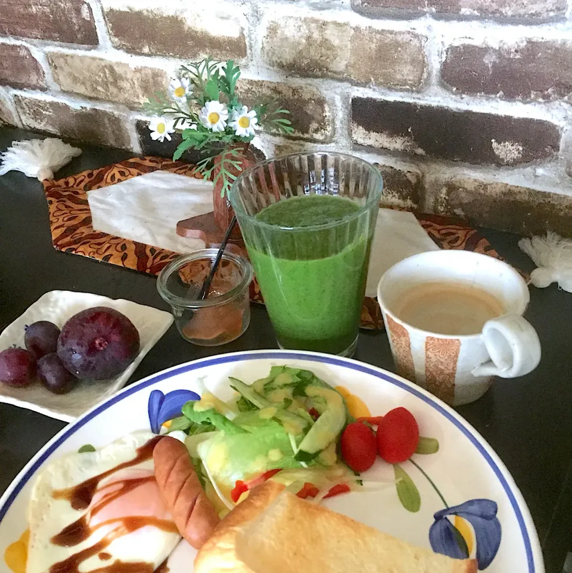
Comparing the green leafy sprig at column 204, row 137 with the grilled sausage at column 183, row 492, the object at greater depth is the green leafy sprig.
The width of the tall drinking glass at column 311, row 244 is 8.3 centimeters.
To fit around the grilled sausage at column 183, row 492, the fingers should spread 2.3 centimeters.
The real-world length of the tall drinking glass at column 311, row 244 comes to approximately 13.4 centimeters.
